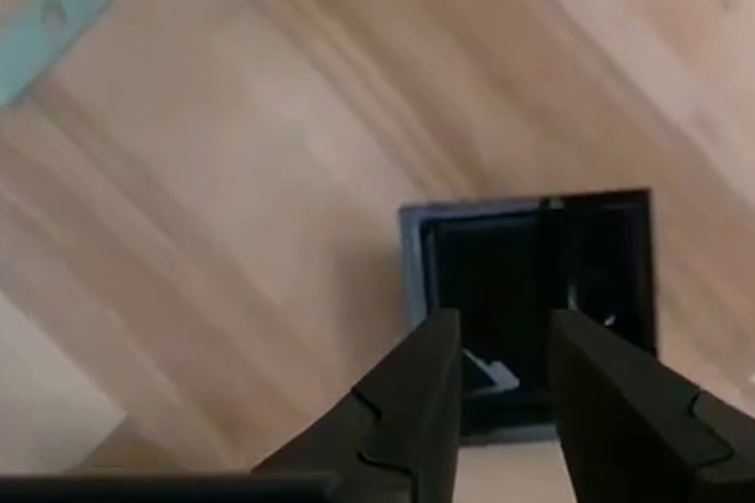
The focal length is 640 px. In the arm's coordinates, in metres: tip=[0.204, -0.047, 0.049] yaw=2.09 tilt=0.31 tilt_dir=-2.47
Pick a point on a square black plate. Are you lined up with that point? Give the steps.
Square black plate: pixel (533, 306)
Where the gripper would land: (504, 290)
Gap right in the image ≈ 0.007 m
Gap up in the image ≈ -0.003 m
Image right, in the arm's axes = (cos(yaw), sin(yaw)) = (cos(2.09), sin(2.09)) = (-0.496, 0.868)
Image up, in the arm's axes = (-sin(yaw), cos(yaw)) = (-0.868, -0.496)
Move = gap right · image right + gap up · image up = 0.007 · (-0.496, 0.868) + (-0.003) · (-0.868, -0.496) = (-0.001, 0.008) m
Target = tip + move = (0.204, -0.047) + (-0.001, 0.008) = (0.203, -0.039) m
Length of the move = √((-0.001)² + 0.008²) = 0.008 m
Lined up (within 0.02 m)? 0.008 < 0.02, so yes
